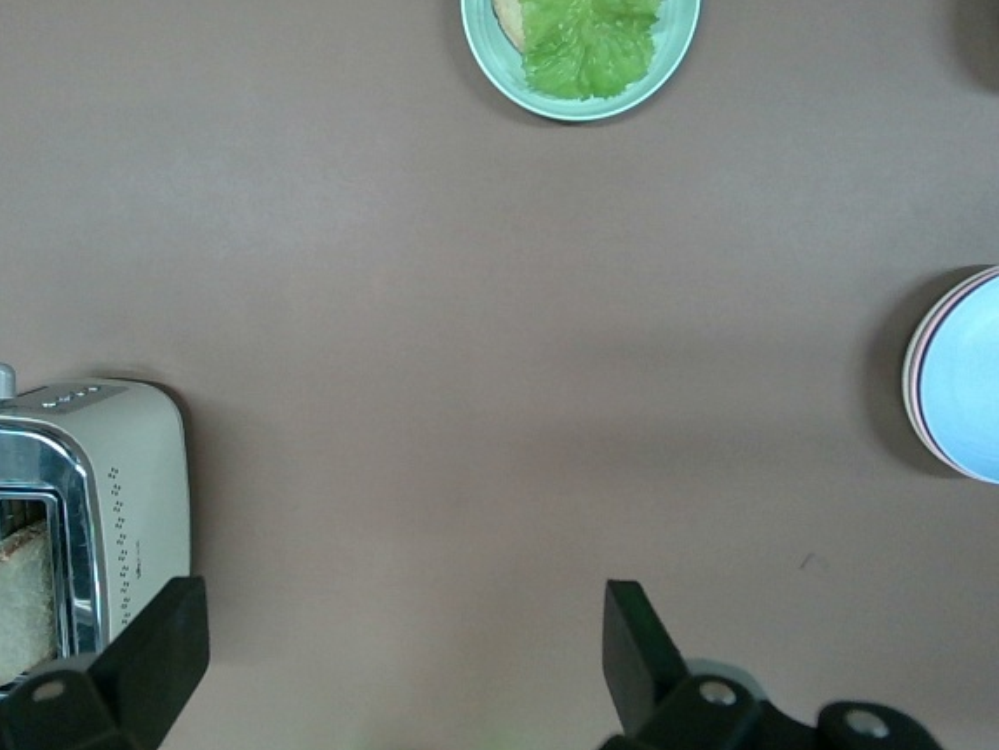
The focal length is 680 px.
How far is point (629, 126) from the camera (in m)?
0.593
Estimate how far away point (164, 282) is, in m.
0.624
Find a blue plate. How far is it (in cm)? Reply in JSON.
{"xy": [973, 378], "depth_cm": 59.9}
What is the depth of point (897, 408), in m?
0.629
